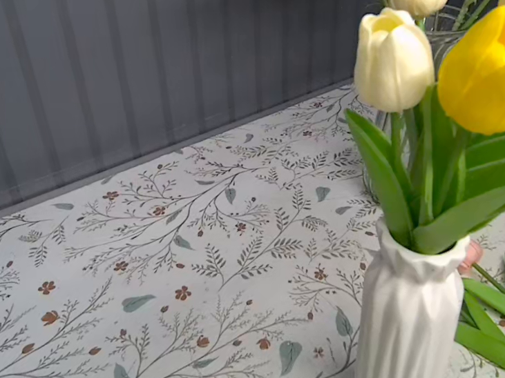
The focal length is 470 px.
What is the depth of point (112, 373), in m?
0.398
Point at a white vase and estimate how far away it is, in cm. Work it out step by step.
Pixel: (412, 283)
Edges: (359, 334), (450, 350)
Apparent span = √((450 - 359)² + (350 - 334)²) = 92 px
True span ≈ 5.5 cm
Depth = focal length × true span / apparent span = 470 × 5.5 / 92 = 28.1 cm
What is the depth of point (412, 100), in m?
0.200
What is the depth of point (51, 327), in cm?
43.7
